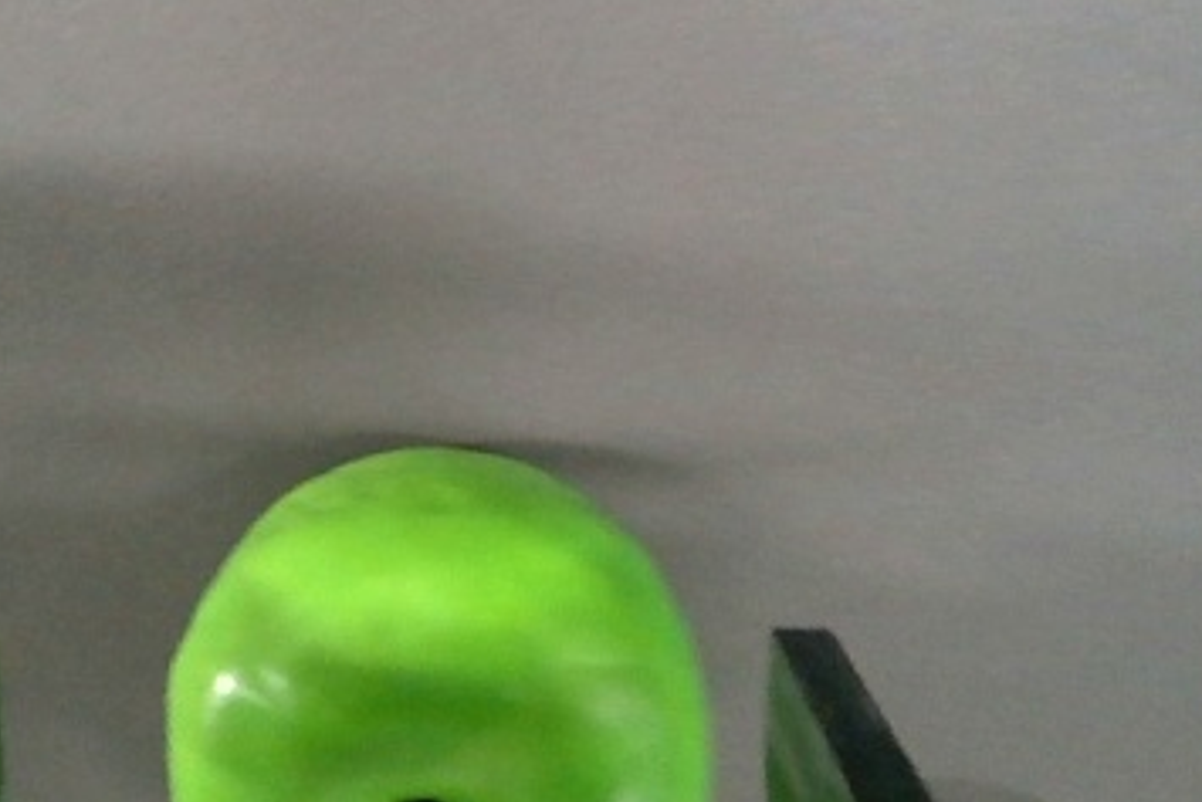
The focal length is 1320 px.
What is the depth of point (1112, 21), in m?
0.215
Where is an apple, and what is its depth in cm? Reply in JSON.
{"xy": [445, 715], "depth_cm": 15.9}
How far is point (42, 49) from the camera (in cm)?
21.9
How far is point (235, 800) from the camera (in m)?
0.164
